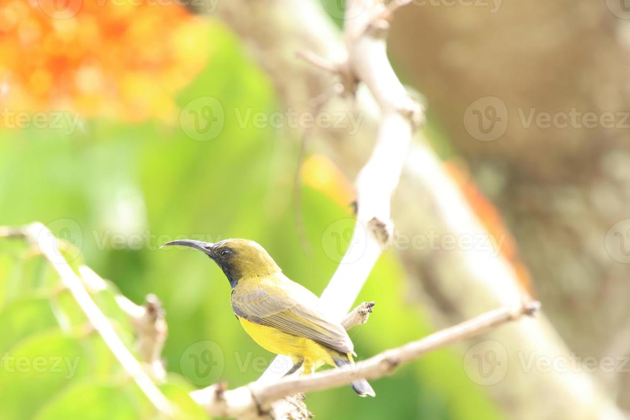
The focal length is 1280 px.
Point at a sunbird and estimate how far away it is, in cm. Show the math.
Pixel: (279, 309)
Edge pixels: (175, 240), (373, 395)
Size in pixels = √((373 - 175)² + (395 - 240)²) = 251 px
Real size ≈ 10.7 cm
Depth = focal length · real size / size in pixels = 1280 · 10.7 / 251 = 54.6 cm
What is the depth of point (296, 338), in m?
0.541
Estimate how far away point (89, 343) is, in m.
0.657
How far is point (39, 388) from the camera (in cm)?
65.8
